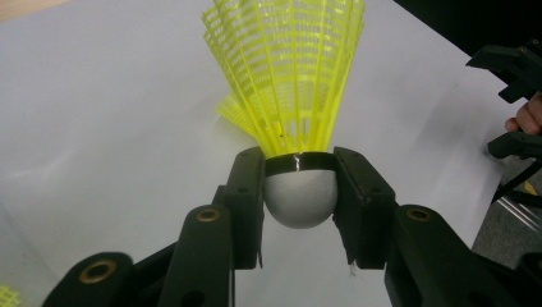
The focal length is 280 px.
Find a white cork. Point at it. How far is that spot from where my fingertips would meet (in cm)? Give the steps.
Where the fingertips would meet: pixel (294, 172), depth ≈ 11.4 cm
White cork: pixel (301, 200), depth ≈ 8.7 cm
Forward = object depth − fingertip depth = 8.7 − 11.4 = -2.7 cm
Right of the fingertips ≈ 0.0 cm
Down from the fingertips ≈ 0.7 cm
Straight-line distance = √(forward² + right² + down²) = √((-2.7)² + 0.0² + 0.7²) = 2.8 cm
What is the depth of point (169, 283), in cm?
5.0
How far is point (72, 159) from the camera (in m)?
0.235
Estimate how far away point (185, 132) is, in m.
0.271
